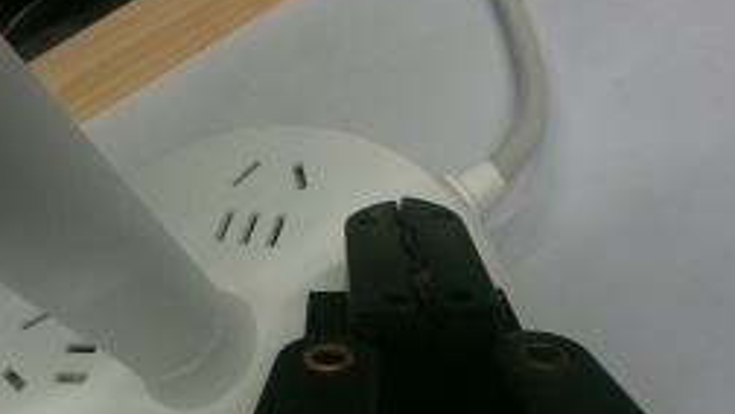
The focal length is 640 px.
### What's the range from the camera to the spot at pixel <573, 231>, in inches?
around 5.8 in

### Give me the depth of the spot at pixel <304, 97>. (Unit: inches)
around 7.8 in

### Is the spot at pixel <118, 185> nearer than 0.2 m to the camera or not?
yep

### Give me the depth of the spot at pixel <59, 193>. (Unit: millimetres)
around 76 mm

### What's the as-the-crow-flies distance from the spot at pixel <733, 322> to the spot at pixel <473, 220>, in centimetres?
around 5.7 cm

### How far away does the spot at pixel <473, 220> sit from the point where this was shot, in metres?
around 0.120 m

